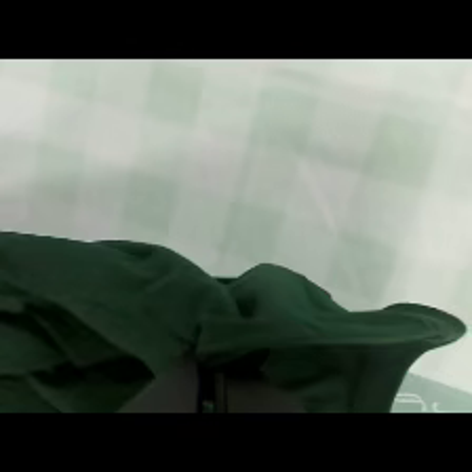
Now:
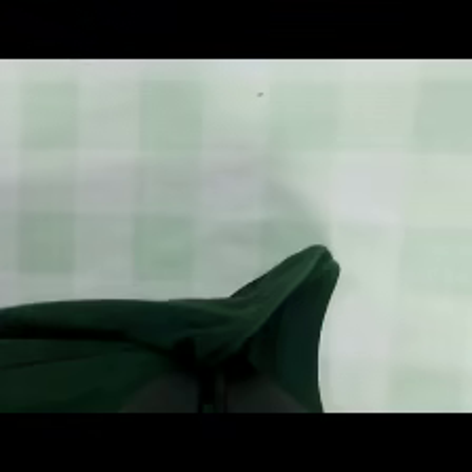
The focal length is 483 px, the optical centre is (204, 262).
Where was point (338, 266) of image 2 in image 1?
out of view
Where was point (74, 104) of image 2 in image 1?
out of view
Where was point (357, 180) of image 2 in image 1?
out of view
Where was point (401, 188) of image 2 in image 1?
out of view
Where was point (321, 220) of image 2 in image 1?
out of view
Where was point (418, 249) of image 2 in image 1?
out of view
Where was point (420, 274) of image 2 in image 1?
out of view
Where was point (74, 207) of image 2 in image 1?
out of view
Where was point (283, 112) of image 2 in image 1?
out of view
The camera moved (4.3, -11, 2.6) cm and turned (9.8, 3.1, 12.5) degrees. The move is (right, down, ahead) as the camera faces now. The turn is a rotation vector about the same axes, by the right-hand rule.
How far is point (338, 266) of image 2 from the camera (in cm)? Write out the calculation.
In image 1: out of view, so can't triangulate
Depth by eye ≈ 29.3 cm
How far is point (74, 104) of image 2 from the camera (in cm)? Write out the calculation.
In image 1: out of view, so can't triangulate
Depth by eye ≈ 31.3 cm
